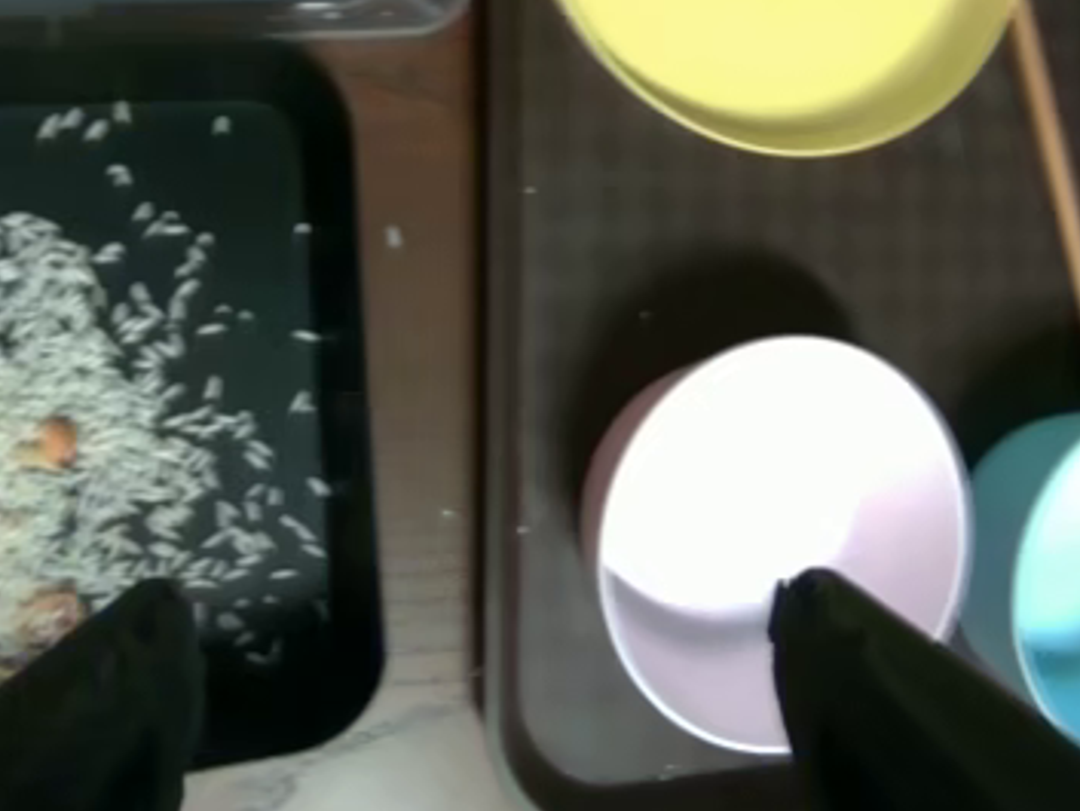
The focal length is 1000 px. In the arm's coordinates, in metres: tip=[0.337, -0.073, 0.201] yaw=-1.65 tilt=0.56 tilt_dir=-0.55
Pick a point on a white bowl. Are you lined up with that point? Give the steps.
White bowl: pixel (778, 469)
Where the gripper would land: (280, 411)
Offset right in the picture ≈ 0.161 m
Offset up in the picture ≈ -0.022 m
Picture right, in the arm's axes = (cos(yaw), sin(yaw)) = (cos(-1.65), sin(-1.65)) = (-0.079, -0.997)
Picture up, in the arm's axes = (-sin(yaw), cos(yaw)) = (0.997, -0.079)
Move = offset right × picture right + offset up × picture up = 0.161 × (-0.079, -0.997) + (-0.022) × (0.997, -0.079) = (-0.035, -0.159) m
Target = tip + move = (0.337, -0.073) + (-0.035, -0.159) = (0.302, -0.232) m
Length of the move = √((-0.035)² + (-0.159)²) = 0.163 m
Lined up (within 0.02 m)? 0.163 ≥ 0.02, so no
